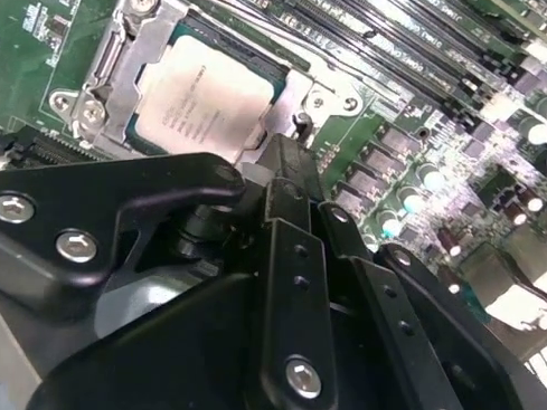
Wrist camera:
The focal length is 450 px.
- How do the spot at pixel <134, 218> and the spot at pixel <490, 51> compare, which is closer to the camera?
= spot at pixel <134, 218>
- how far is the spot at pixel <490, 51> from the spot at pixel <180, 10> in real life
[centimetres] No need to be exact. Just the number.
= 11
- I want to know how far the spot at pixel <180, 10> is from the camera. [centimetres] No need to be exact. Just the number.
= 14
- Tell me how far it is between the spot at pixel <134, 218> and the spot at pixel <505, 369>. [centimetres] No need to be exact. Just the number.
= 8
